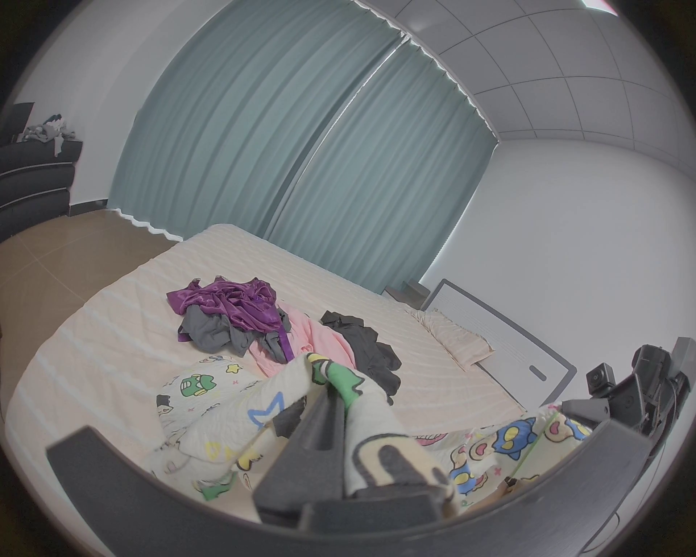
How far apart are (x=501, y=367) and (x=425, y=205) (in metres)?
1.636

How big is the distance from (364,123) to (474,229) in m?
1.534

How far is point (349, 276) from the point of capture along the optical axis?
1883 millimetres

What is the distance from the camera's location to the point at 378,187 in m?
1.597

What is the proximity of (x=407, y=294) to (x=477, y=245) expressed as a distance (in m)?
0.948

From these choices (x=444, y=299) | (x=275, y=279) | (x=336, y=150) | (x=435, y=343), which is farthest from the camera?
(x=444, y=299)

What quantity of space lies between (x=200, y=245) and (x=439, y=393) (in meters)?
1.133

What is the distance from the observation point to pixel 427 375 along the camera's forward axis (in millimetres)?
720

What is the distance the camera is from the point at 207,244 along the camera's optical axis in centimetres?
69.0

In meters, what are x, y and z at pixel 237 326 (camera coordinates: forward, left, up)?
(0.343, 0.223, -0.098)

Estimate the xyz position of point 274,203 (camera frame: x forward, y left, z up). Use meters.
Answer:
(1.410, 0.593, 0.610)

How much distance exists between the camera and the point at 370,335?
0.641m

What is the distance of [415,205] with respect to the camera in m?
1.771

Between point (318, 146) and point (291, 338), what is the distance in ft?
4.837

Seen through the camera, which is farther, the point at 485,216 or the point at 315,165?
the point at 485,216

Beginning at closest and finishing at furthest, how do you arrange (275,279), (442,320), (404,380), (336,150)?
(404,380) → (275,279) → (336,150) → (442,320)

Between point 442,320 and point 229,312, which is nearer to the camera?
point 229,312

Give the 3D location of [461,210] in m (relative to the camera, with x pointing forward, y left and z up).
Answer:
(1.958, -1.368, 0.818)

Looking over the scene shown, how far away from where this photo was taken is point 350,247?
1756 mm

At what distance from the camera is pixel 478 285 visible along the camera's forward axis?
1535mm

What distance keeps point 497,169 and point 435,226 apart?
1.118 metres

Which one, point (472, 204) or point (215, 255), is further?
point (472, 204)

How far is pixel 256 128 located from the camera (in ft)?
3.677
